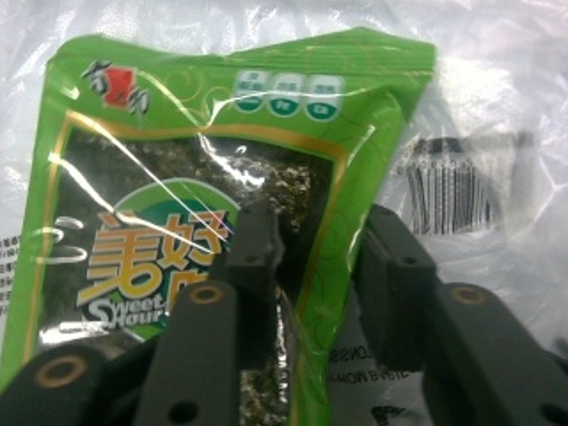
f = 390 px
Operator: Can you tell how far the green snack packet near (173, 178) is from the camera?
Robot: 108 mm
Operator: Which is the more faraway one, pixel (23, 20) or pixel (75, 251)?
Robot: pixel (23, 20)
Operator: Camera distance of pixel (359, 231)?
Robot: 80 mm
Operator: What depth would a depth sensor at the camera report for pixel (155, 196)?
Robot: 109 mm
